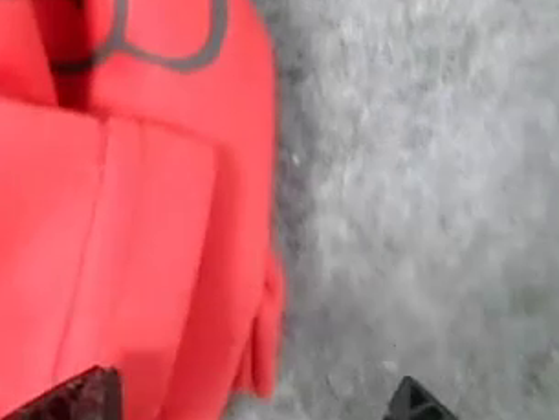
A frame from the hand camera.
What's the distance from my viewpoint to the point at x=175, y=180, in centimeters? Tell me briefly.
The distance from the camera to the point at x=175, y=180 is 14.1 cm.

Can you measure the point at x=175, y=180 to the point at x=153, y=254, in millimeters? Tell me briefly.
The 3D distance between the point at x=175, y=180 and the point at x=153, y=254 comes to 13 mm.

